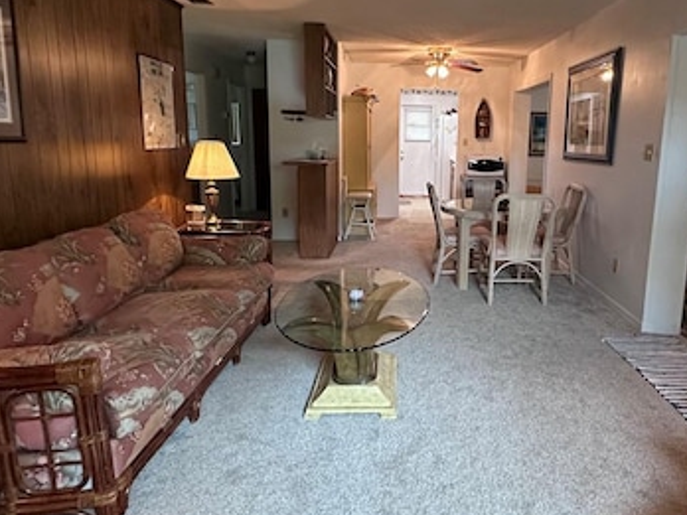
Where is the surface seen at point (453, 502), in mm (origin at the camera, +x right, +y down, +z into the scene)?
(415, 876, 1788)

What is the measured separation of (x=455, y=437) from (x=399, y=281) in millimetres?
998

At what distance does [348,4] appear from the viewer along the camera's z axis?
13.4 ft

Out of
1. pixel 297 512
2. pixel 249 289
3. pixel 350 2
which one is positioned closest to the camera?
pixel 297 512

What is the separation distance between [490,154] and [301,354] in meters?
6.11

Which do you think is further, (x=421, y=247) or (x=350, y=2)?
(x=421, y=247)

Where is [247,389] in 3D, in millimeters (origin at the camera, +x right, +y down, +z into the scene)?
(-448, 667, 2712)

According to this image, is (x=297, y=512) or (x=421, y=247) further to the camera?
(x=421, y=247)

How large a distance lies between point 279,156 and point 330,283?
3613 millimetres

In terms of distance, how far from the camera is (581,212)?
4.13 meters

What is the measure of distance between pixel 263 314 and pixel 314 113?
2.71 metres

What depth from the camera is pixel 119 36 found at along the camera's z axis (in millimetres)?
3631

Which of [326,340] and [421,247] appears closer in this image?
[326,340]

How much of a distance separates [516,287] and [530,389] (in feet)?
6.35

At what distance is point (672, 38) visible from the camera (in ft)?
9.07

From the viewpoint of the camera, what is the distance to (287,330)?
240 cm

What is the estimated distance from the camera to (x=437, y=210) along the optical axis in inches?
171

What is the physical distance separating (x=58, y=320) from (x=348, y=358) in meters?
1.25

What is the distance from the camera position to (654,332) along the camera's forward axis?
3.14 meters

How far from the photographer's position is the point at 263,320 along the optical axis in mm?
3524

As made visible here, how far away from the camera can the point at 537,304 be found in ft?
12.5

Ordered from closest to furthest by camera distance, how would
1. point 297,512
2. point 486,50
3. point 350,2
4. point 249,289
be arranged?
point 297,512, point 249,289, point 350,2, point 486,50

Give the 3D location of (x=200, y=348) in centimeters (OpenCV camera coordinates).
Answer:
(-56, 37, 223)
